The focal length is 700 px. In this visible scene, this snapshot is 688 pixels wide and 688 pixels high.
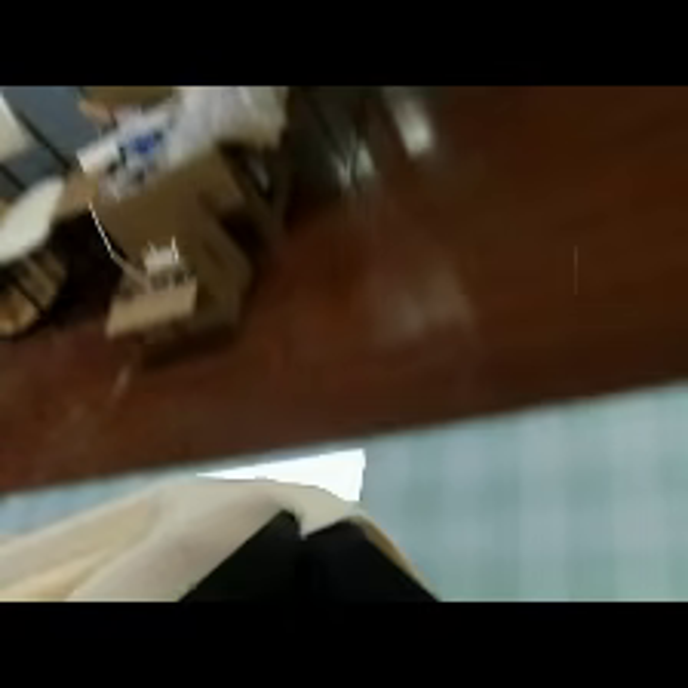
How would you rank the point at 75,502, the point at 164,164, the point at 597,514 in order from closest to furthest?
the point at 597,514
the point at 75,502
the point at 164,164

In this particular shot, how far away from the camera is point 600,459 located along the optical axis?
0.582 meters

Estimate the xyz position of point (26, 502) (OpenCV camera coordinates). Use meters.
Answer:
(-0.385, 0.170, 0.996)

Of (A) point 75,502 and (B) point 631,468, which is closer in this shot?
(B) point 631,468

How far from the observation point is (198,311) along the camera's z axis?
2.214 m

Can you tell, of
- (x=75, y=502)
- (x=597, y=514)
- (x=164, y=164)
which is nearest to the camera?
(x=597, y=514)

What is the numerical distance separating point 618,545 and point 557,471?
7.8 centimetres

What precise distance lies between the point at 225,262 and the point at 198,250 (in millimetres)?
98

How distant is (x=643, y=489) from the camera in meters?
0.553

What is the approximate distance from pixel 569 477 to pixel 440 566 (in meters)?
0.132

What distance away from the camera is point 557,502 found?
1.916 feet

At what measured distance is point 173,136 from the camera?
2.184 m

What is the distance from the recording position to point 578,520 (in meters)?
0.567

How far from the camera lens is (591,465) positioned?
0.584 metres

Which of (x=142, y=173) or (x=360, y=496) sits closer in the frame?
(x=360, y=496)

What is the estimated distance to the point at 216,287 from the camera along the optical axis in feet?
7.298

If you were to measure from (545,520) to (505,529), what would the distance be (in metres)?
0.034

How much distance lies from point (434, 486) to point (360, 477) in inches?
3.08

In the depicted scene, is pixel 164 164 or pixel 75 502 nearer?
pixel 75 502

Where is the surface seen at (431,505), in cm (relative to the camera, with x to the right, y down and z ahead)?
(12.1, 11.2, 64.2)

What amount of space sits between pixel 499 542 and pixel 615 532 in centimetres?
9.1

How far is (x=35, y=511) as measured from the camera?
0.971 meters

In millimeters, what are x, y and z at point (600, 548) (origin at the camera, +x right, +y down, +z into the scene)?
(235, 129, 549)
